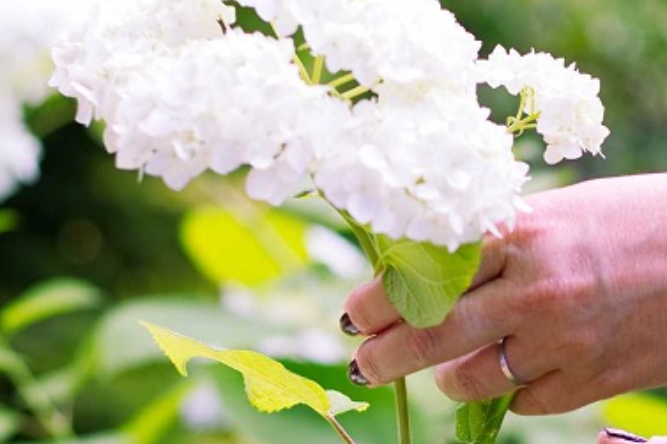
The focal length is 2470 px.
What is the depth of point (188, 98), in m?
0.730
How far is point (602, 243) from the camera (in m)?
0.776
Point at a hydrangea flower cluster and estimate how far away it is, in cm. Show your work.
Pixel: (314, 82)
Endpoints: (80, 23), (595, 151)
Size in pixels = √((595 − 80)² + (151 − 23)²) = 531 px
Real size ≈ 16.0 cm
Depth = focal length × real size ÷ size in pixels = 2470 × 16.0 ÷ 531 = 74.4 cm
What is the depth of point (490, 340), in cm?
77.8
